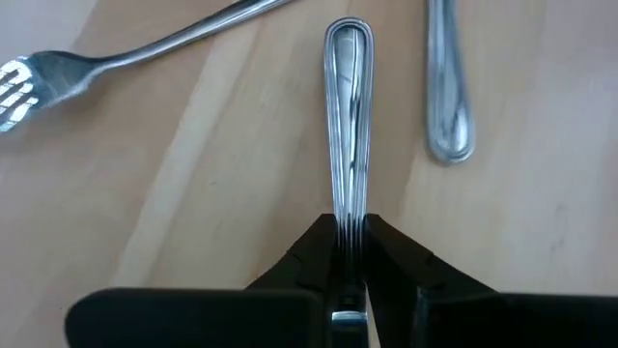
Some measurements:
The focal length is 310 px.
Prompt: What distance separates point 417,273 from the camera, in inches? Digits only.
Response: 2.6

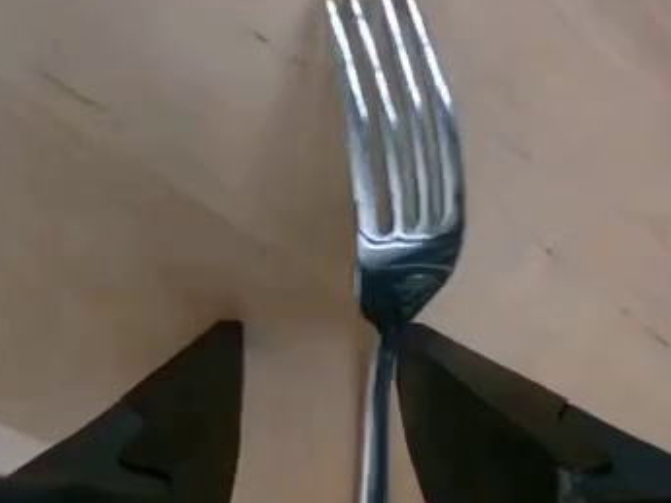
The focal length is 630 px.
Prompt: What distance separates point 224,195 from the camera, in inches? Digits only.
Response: 3.6

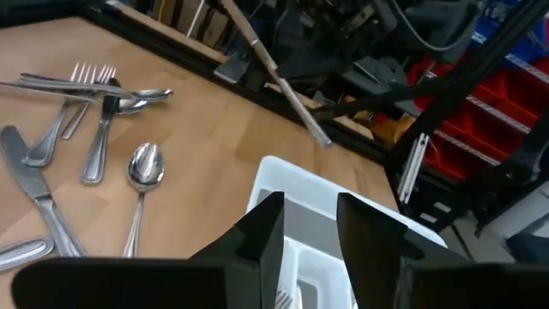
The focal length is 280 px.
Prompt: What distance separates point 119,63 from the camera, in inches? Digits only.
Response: 18.7

